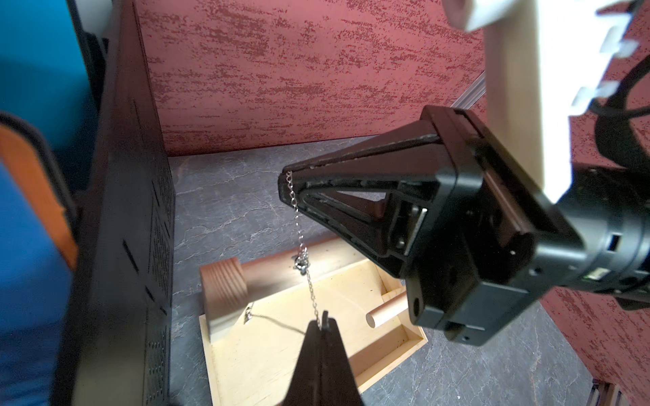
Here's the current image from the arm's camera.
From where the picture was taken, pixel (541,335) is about 520 mm away.
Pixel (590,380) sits 514 mm from the camera.
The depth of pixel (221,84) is 330 mm.
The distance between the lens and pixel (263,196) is 410 mm.
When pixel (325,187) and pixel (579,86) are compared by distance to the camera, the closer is pixel (579,86).
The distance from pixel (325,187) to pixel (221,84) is 302 mm.
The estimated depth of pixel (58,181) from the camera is 61 mm.
